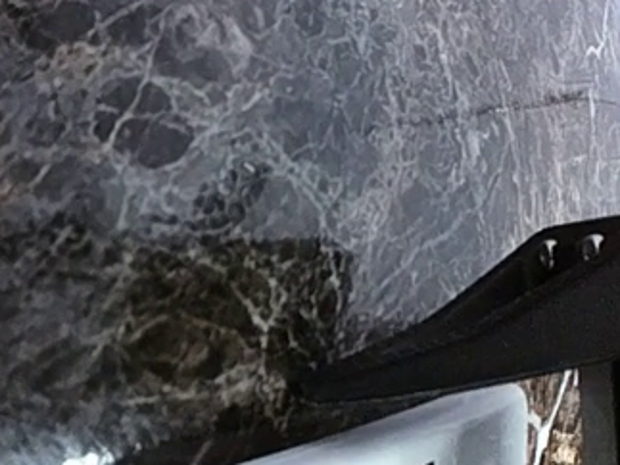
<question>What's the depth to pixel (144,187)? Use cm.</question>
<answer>10.2 centimeters</answer>
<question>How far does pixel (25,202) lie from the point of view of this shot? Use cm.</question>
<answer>8.4 centimeters</answer>
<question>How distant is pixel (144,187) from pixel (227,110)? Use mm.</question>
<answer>25 millimeters</answer>
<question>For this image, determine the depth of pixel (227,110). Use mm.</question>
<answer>119 millimeters</answer>
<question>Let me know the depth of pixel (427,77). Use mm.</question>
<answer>186 millimeters</answer>
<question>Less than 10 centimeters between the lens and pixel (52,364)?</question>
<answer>yes</answer>
